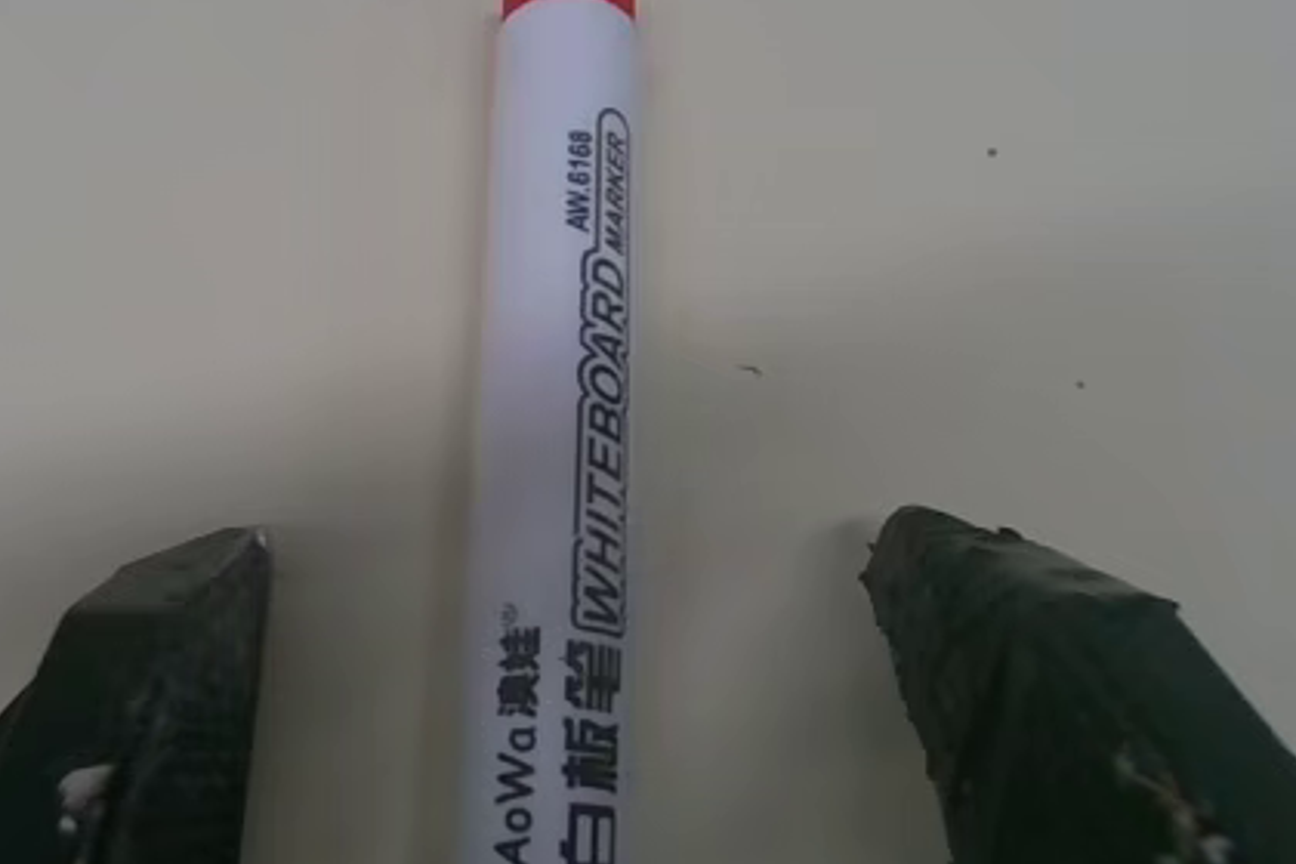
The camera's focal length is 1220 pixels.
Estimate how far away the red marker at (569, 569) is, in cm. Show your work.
Physical span ≈ 1.3 cm
Endpoints: (470, 566), (627, 571)
Span in the image = √((627 - 470)² + (571 - 566)²) = 157 px
Depth = focal length · physical span / span in the image = 1220 · 1.3 / 157 = 10.1 cm
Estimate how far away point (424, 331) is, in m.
0.118
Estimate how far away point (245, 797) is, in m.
0.096
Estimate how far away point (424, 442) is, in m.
0.114
